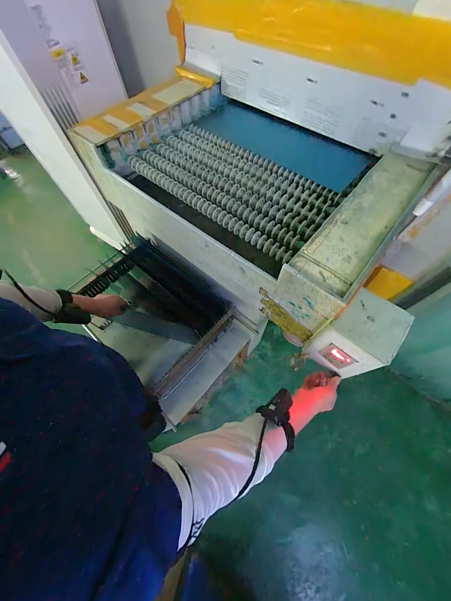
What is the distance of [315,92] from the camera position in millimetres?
716

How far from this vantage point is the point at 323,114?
2.418 ft

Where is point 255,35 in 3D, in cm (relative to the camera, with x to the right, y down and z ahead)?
(9.7, -84.7, 71.5)

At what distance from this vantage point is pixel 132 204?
0.810 metres

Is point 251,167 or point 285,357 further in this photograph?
point 285,357

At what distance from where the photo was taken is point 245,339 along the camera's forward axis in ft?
3.306

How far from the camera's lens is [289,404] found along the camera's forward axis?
440 millimetres

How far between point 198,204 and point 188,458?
0.619 metres

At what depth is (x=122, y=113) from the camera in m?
0.758

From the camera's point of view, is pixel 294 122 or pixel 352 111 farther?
pixel 294 122

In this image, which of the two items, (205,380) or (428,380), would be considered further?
(428,380)

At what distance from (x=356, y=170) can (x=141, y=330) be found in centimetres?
102.6

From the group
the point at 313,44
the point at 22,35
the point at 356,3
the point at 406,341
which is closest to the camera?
the point at 356,3

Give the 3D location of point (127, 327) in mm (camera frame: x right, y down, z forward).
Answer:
(-444, 120, 1015)

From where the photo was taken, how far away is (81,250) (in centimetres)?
191.5

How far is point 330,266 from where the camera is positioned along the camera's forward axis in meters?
0.479

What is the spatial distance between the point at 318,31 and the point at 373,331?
0.826m

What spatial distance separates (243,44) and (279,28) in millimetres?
145

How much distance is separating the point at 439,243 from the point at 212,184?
84.2 cm

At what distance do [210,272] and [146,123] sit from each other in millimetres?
557

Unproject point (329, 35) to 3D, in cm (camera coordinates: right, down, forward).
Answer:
(28.5, -72.5, 61.3)

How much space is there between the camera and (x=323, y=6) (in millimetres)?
580

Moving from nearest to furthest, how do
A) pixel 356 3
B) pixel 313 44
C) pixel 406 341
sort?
pixel 356 3
pixel 313 44
pixel 406 341
